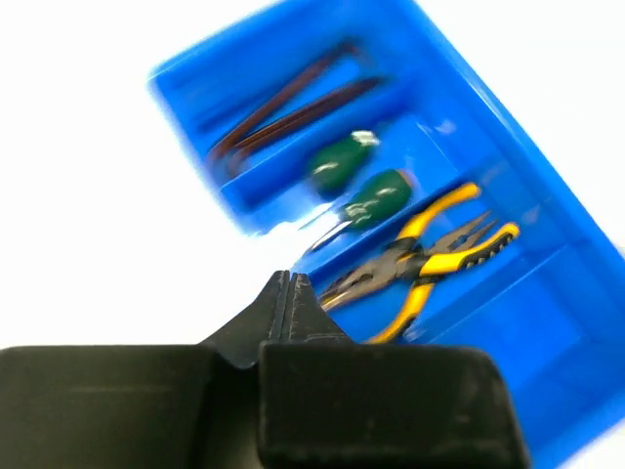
- Is nudging the green-handled screwdriver at column 385, row 194 to the left in the camera frame the way to close the gap between it and the gripper?
= yes
- With x increasing rightward, is the step dx from the image centre to the blue tray at column 541, row 307 positive?
= yes
